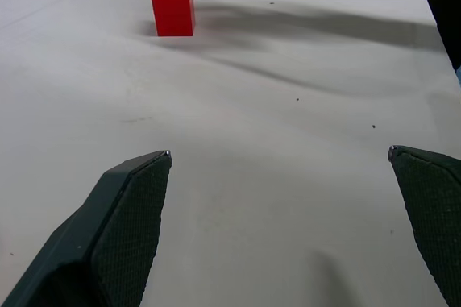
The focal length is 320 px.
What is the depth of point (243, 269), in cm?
12.5
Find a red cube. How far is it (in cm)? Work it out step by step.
Location: (173, 7)
Edge pixels: (152, 8), (193, 5)
Span in pixels = sqrt((193 - 152)^2 + (8 - 5)^2) = 41 px
Physical span ≈ 3.3 cm
Distance from the camera = focal length * physical span / span in pixels = 320 * 3.3 / 41 = 25.8 cm
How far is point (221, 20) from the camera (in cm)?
29.8
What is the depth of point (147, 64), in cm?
23.8
